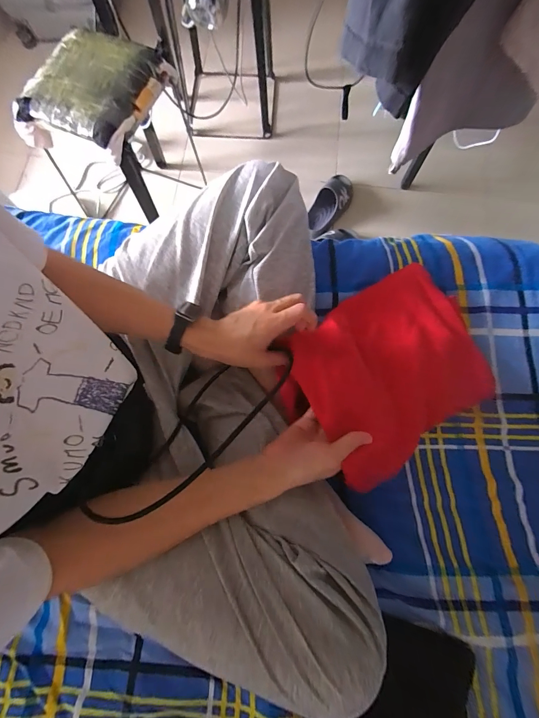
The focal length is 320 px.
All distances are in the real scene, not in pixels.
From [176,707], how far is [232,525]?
0.813ft

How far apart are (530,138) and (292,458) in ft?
4.938

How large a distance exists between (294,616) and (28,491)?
26.5 cm

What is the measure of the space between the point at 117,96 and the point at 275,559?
0.957 meters

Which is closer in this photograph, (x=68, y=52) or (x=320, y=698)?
(x=320, y=698)

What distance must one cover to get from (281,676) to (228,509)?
0.146 metres

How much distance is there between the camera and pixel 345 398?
15.77 inches

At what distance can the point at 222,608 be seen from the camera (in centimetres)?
31.5

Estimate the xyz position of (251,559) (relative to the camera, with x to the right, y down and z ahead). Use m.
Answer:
(-0.019, 0.210, 0.337)

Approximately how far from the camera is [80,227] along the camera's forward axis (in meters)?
0.568

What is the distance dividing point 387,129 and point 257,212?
1.131 m

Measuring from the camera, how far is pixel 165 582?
329 mm

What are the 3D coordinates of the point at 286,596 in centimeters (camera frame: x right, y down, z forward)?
(1.7, 23.3, 31.4)

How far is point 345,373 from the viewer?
41.0cm

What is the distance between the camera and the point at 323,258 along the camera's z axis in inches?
21.74

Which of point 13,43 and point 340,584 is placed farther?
point 13,43

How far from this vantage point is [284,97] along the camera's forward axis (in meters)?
1.324

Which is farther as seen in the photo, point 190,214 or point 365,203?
point 365,203

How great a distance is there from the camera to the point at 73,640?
40.4 cm

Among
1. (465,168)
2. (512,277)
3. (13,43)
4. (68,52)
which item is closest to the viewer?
(512,277)

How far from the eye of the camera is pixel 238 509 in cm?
34.7

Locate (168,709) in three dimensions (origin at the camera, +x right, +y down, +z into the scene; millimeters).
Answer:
(-123, 424, 388)

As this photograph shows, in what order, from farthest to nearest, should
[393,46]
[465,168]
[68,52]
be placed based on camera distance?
[465,168]
[68,52]
[393,46]
